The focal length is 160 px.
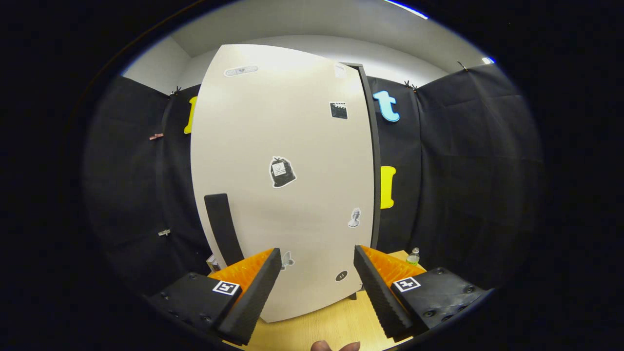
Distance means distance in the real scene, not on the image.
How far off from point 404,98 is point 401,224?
3.183 feet

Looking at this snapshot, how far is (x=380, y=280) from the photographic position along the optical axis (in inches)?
3.00

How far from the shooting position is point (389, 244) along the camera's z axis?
0.950 metres

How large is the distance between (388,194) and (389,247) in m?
0.463

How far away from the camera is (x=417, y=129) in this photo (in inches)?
33.20

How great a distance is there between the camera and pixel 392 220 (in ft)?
3.012

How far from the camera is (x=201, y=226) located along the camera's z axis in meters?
0.698

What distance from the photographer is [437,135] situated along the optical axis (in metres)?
0.727

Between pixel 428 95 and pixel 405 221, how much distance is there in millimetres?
987

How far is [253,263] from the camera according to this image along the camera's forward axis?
104 mm

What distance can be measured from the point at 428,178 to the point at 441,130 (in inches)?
14.40

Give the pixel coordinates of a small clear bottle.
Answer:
(413, 257)

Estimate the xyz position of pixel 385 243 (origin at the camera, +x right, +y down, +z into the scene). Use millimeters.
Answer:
(474, 479, 945)

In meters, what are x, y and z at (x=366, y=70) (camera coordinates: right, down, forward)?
(0.337, -0.853, 0.773)

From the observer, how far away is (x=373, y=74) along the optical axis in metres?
0.780

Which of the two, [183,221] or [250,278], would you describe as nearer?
[250,278]

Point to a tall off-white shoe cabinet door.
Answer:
(287, 161)

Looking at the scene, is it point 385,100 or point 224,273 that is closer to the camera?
point 224,273

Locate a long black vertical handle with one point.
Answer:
(223, 228)
